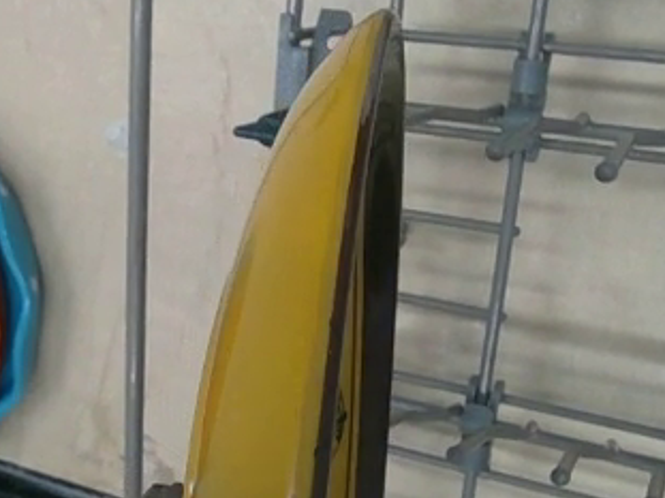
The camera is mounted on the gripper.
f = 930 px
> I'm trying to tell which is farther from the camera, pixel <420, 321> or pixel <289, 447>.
Pixel <420, 321>.
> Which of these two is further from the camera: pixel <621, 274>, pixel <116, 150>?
Pixel <116, 150>.
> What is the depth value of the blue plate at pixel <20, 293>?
412 millimeters.
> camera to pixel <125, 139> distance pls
395 millimeters.
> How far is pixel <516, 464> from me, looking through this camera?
367 millimeters.
